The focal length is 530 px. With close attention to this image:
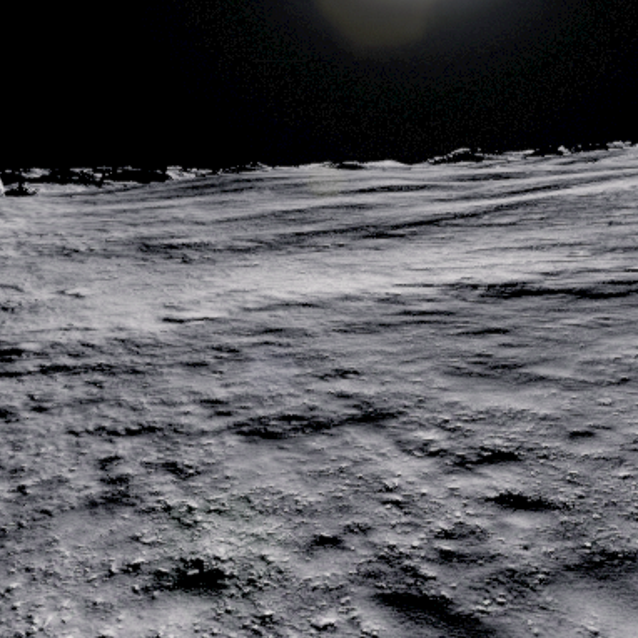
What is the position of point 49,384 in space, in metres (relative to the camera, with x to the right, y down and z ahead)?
(-6.13, 1.45, 12.17)

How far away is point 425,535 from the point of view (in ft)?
20.4

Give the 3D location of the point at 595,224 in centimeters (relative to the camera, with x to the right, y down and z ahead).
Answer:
(1272, -446, 2474)

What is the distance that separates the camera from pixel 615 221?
973 inches

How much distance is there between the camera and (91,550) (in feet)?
21.3

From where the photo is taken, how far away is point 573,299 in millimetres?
14802

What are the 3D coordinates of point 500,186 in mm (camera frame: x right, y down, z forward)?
(19637, -14635, 57499)

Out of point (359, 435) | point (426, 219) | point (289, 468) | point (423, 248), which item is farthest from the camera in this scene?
point (426, 219)

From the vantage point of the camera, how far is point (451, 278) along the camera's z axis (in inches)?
760

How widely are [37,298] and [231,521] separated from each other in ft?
61.9

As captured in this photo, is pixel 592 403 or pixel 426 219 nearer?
pixel 592 403

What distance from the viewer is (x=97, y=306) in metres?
20.0

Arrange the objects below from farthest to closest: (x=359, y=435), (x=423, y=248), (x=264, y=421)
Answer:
(x=423, y=248) → (x=264, y=421) → (x=359, y=435)

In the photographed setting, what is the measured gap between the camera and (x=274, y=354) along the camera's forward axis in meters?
12.8

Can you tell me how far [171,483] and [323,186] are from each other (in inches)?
2904

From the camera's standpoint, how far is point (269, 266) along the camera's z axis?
2578cm

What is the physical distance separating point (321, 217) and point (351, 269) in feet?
67.0

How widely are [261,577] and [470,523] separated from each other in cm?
237

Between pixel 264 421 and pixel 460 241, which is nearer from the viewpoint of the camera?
pixel 264 421

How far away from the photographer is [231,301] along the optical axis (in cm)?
1895

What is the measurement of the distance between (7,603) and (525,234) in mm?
24441

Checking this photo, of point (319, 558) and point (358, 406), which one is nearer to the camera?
point (319, 558)

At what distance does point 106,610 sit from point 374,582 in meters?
2.68
